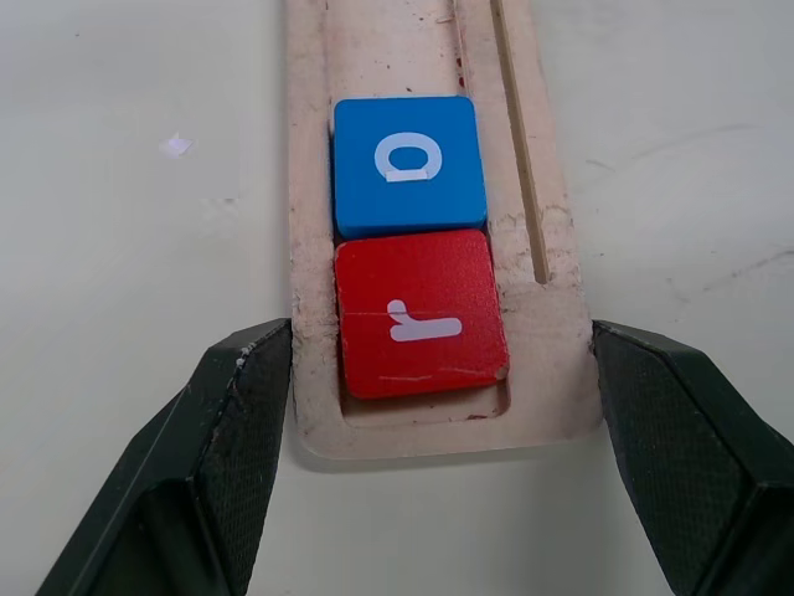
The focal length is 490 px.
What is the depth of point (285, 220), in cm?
11.9
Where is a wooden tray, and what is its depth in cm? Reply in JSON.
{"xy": [351, 49], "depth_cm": 12.0}
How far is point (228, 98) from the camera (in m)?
0.128
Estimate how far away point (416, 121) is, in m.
0.104
